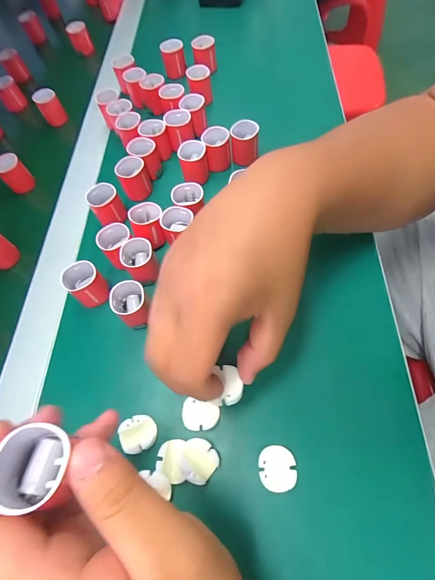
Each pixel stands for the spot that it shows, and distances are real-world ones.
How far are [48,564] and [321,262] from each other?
10.19 inches

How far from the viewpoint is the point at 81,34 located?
486mm

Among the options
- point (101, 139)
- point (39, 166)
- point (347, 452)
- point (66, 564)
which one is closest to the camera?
point (66, 564)

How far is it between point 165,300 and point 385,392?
0.192 m

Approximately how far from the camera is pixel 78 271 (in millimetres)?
275

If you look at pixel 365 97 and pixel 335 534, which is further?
pixel 365 97

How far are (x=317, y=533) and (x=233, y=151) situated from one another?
1.129 ft

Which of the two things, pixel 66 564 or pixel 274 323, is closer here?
pixel 66 564

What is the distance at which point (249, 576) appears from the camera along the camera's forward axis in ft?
0.611

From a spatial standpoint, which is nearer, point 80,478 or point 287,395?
point 80,478

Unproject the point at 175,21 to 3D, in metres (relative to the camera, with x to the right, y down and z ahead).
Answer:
(-0.072, -0.459, 0.527)

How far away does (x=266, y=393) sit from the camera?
24.9 centimetres

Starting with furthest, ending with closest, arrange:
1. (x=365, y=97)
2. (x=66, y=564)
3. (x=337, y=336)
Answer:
1. (x=365, y=97)
2. (x=337, y=336)
3. (x=66, y=564)

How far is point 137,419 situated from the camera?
0.236m

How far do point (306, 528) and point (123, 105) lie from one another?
0.448 meters

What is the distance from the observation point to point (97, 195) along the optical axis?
311 millimetres

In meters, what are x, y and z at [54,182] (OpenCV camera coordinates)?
(-0.264, -0.175, 0.501)

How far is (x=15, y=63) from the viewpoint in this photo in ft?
1.541

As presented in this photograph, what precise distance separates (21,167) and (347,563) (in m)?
0.479

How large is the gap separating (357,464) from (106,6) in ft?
2.472

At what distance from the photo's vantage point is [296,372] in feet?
0.840

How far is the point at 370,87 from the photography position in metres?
1.052

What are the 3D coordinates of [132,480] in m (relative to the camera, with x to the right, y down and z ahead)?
(-0.035, 0.079, 0.128)
